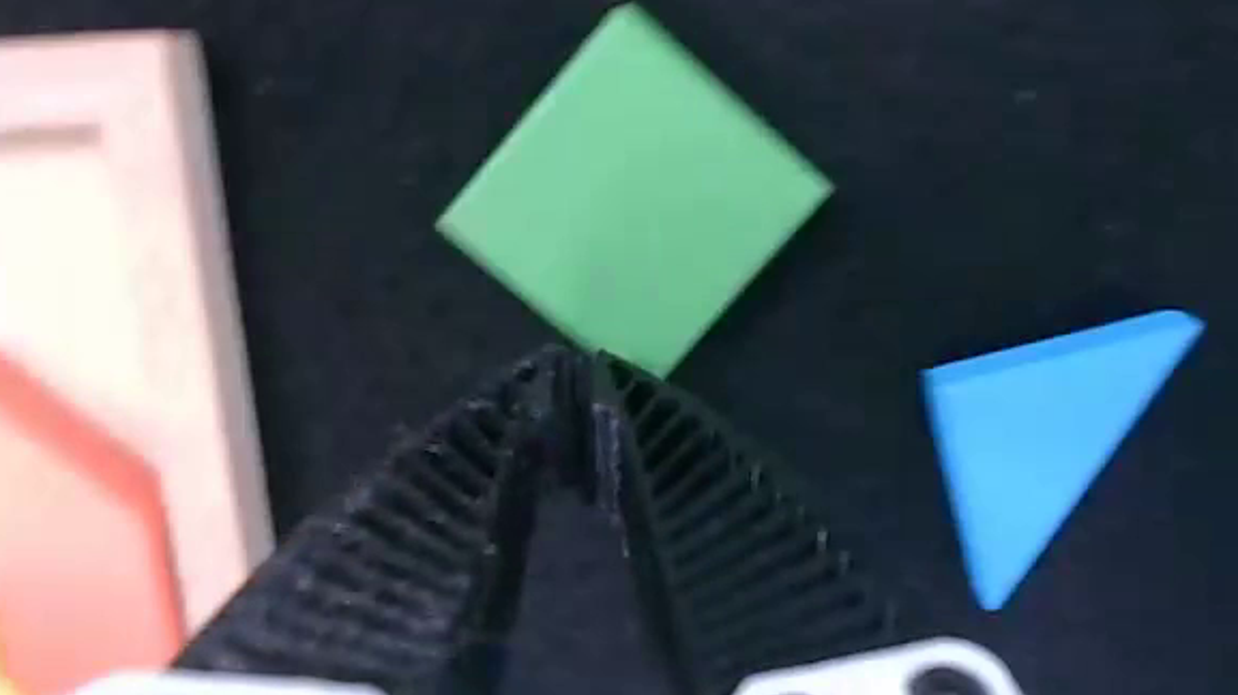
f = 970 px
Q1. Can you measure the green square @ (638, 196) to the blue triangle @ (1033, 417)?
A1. 5.9 cm

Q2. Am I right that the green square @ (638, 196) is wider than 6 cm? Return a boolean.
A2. false

